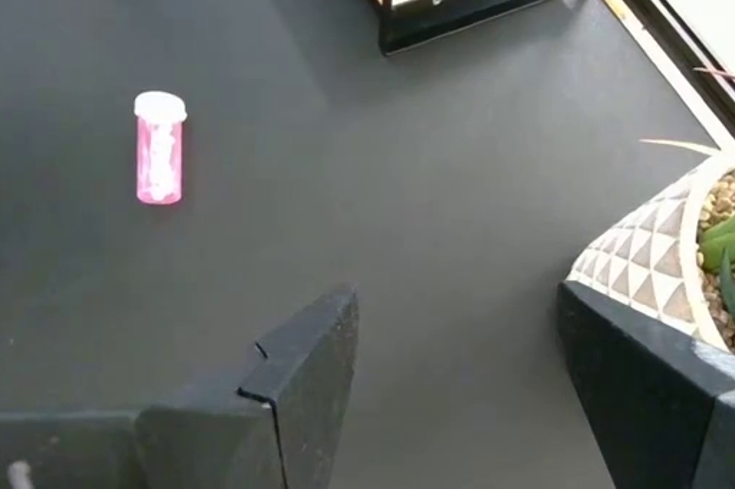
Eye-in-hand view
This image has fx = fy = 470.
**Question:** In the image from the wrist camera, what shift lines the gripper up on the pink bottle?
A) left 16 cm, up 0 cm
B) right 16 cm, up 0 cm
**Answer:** A)

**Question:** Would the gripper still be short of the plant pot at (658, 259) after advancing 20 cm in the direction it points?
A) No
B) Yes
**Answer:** A)

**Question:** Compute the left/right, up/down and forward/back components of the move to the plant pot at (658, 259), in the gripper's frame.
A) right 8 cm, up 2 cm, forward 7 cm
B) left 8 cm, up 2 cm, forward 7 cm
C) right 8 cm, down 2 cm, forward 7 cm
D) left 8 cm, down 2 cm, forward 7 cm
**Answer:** C)

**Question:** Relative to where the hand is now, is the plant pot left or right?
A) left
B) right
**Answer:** B)

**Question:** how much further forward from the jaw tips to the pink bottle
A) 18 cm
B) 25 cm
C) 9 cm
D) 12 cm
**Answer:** A)

